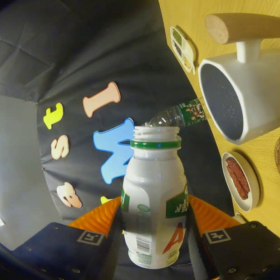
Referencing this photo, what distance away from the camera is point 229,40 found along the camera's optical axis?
42mm

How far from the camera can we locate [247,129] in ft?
0.225

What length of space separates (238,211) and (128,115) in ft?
2.511

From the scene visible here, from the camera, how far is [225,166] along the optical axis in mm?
383

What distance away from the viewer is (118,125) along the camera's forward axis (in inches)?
33.67

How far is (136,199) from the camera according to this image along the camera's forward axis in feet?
0.333

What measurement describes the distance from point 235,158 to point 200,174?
429 mm

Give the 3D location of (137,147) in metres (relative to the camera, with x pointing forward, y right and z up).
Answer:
(0.107, -0.002, -0.006)

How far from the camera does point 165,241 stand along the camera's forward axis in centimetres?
9.6

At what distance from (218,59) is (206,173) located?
709mm

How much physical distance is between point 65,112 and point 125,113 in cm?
52.6

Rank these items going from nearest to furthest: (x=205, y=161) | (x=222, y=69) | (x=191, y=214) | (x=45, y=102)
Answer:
(x=222, y=69) < (x=191, y=214) < (x=205, y=161) < (x=45, y=102)

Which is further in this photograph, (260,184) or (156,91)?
(156,91)

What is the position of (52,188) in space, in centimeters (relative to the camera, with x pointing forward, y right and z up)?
(109.4, -79.7, -48.7)

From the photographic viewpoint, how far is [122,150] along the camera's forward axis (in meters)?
0.840

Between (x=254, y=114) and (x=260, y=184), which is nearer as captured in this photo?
(x=254, y=114)

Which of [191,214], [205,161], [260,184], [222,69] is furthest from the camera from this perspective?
[205,161]

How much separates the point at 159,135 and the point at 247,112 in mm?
61

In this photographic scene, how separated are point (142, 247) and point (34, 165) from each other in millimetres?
1586

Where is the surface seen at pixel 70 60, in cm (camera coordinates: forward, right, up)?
(90.9, -56.2, 68.9)

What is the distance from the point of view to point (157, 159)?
0.104 metres

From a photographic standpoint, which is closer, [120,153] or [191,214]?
[191,214]

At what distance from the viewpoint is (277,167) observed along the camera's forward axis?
0.516 ft
